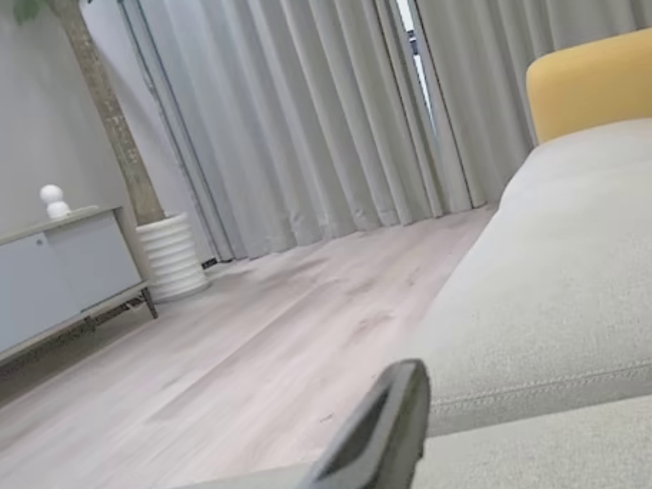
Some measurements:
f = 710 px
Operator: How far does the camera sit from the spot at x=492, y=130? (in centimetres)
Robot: 363.6 centimetres.
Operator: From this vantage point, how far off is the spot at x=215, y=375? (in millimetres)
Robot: 2178 millimetres.
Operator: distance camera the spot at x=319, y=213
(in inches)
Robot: 160.3 inches.
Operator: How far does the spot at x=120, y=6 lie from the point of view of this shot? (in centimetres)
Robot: 418.8 centimetres.
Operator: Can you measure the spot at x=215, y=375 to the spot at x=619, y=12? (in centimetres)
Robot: 251.4 centimetres.
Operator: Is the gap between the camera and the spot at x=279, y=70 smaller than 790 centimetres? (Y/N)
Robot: Y.
